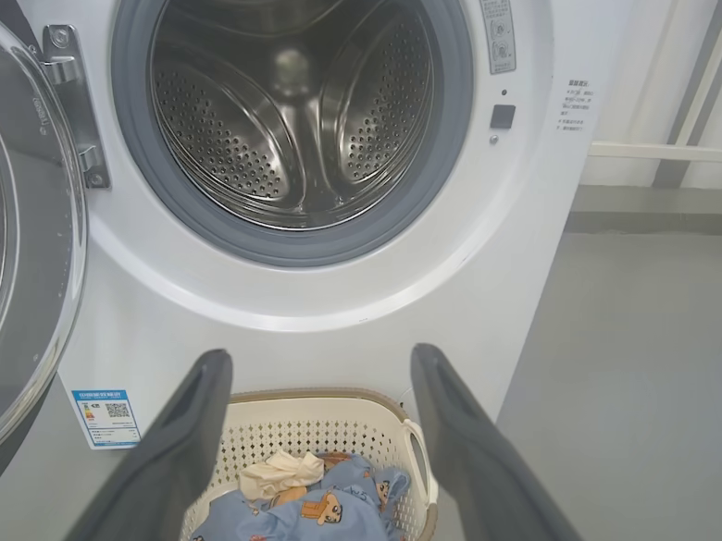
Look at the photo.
**What's the camera depth reading for the grey gasket at 155,155? Reply in plain English.**
The depth of the grey gasket at 155,155 is 0.419 m.

